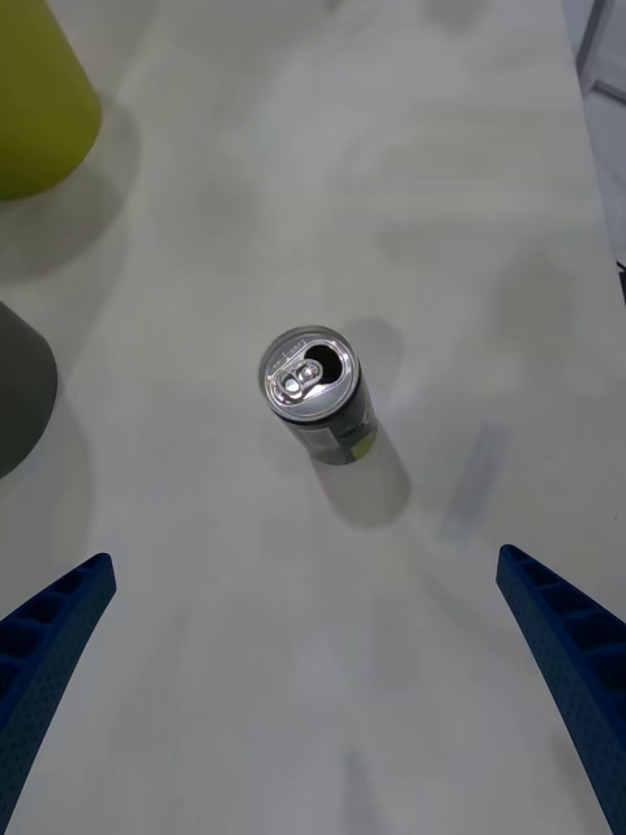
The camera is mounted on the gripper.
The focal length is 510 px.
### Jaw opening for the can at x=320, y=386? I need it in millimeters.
48 mm

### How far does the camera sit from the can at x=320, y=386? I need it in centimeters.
25.8 cm

